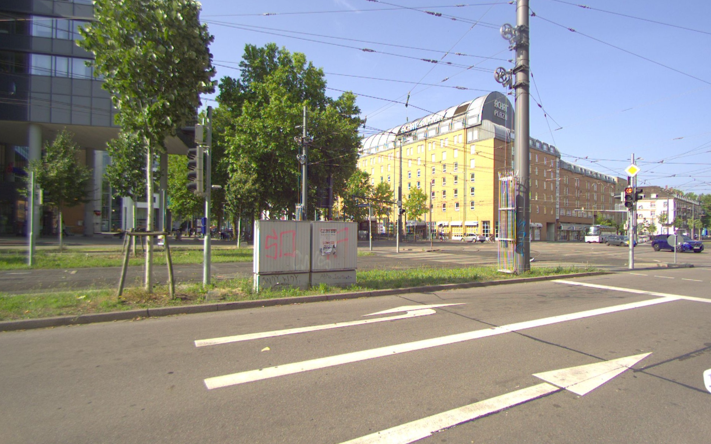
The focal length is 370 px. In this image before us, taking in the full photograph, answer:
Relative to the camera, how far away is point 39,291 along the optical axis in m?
7.72

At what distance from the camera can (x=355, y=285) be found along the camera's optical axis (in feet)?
26.4

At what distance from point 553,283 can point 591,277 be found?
2.46 metres

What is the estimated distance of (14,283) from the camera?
378 inches

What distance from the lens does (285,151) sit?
117ft

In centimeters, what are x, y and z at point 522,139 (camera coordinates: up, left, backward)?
(244, -517, -1148)

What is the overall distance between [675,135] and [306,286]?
20.3 m

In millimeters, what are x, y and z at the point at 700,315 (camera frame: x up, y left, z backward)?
(-1529, -5889, -6266)

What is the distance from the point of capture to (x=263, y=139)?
33873 millimetres

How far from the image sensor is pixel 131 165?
1813 centimetres

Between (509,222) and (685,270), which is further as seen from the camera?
(685,270)

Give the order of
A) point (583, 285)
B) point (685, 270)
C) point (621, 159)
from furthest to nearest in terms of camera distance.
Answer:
point (621, 159) > point (685, 270) > point (583, 285)

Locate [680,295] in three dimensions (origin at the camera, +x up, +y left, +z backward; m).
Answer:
(-1.56, -7.17, -8.09)

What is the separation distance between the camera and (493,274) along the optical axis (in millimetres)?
10624

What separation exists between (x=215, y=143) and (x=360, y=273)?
3046 cm

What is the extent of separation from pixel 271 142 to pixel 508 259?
26881 millimetres

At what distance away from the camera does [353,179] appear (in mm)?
63383

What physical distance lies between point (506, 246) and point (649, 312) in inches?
194

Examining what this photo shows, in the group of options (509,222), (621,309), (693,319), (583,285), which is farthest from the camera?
(509,222)

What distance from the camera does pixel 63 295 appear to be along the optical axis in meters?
7.34

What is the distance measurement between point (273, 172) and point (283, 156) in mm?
9713

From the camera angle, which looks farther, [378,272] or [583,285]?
[378,272]

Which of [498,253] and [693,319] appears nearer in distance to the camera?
[693,319]
